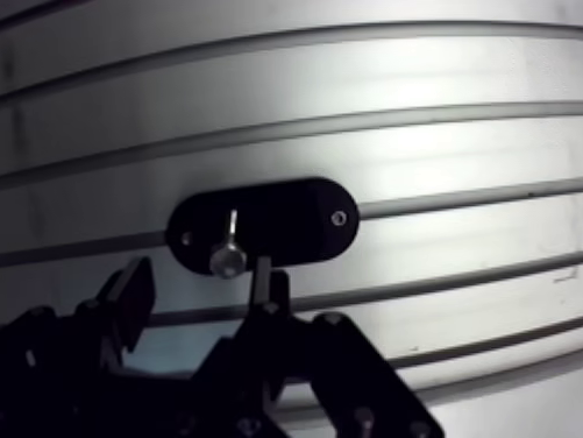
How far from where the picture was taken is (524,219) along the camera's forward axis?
0.822ft

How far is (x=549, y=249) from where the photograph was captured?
0.255 m

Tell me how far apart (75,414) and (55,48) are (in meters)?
0.221

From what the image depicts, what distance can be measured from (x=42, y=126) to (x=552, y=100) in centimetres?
31.0

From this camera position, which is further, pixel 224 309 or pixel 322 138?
pixel 224 309

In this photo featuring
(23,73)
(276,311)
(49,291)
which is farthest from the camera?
(49,291)

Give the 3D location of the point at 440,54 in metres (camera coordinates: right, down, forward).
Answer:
(0.084, -0.093, 0.230)

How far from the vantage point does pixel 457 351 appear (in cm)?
27.0

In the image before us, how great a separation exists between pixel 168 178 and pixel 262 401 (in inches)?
6.54

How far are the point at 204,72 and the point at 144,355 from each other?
174 millimetres

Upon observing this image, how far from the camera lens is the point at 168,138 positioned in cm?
23.6

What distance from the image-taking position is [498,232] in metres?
0.251

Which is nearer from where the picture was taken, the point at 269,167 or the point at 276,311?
the point at 276,311

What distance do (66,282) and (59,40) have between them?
0.148 metres

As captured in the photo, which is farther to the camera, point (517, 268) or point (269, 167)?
point (517, 268)

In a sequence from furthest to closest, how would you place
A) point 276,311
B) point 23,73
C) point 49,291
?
point 49,291, point 23,73, point 276,311

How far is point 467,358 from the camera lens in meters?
0.270

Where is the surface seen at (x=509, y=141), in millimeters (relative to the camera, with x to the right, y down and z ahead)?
(130, -47, 241)

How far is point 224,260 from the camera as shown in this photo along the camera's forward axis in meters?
0.197

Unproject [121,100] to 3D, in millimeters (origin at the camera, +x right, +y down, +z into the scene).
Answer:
(-95, -67, 231)

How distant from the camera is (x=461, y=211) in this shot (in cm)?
24.9

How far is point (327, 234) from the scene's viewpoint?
0.769ft

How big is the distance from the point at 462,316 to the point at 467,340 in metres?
0.019
